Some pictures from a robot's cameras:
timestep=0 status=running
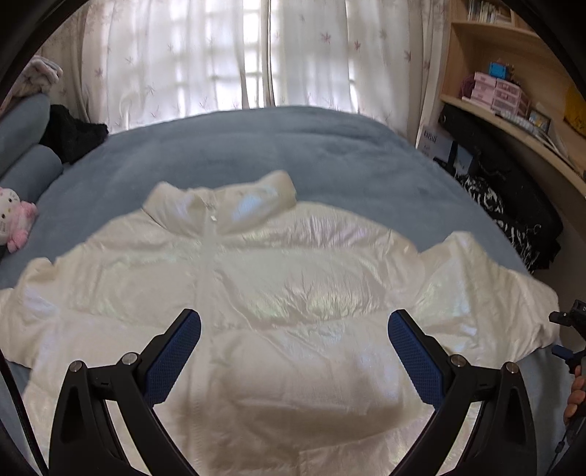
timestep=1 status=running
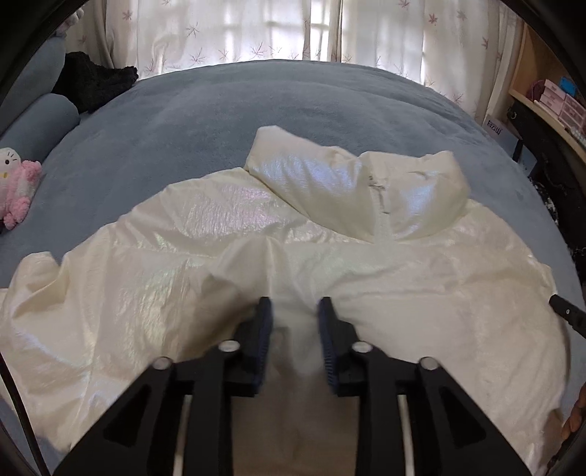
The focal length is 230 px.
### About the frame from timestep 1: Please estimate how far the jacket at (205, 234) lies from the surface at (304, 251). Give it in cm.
6.7 cm.

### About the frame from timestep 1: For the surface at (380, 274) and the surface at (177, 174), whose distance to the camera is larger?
The surface at (177, 174).

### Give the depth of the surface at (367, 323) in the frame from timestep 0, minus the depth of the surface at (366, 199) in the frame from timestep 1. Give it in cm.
4.3 cm.

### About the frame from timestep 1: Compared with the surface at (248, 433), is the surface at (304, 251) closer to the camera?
No.

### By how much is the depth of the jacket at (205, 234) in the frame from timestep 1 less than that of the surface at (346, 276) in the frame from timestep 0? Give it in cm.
10.5 cm.

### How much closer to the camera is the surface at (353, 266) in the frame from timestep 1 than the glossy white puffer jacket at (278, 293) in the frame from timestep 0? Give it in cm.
8.9 cm.

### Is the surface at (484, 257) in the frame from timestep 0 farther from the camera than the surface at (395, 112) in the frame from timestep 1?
No.

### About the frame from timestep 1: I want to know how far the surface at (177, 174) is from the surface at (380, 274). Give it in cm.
23.4 cm.

